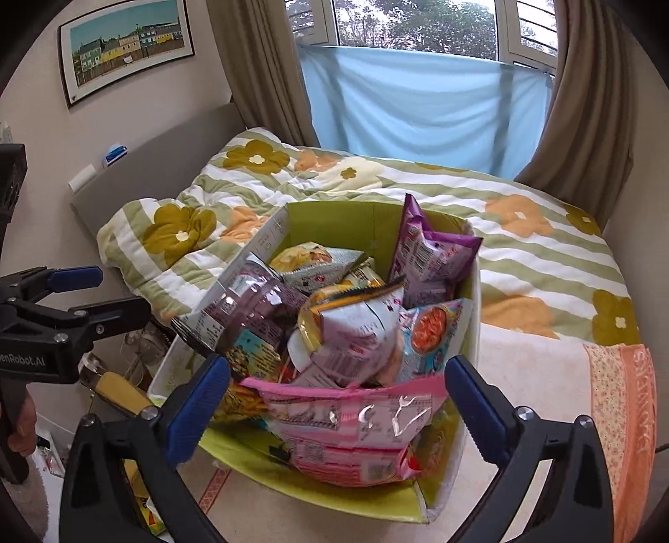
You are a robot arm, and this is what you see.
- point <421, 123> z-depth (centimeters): 111.9
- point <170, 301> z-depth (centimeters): 65.5
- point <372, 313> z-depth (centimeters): 18.1
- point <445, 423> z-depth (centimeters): 15.5
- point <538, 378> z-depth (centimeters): 24.5
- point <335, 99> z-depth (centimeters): 118.3
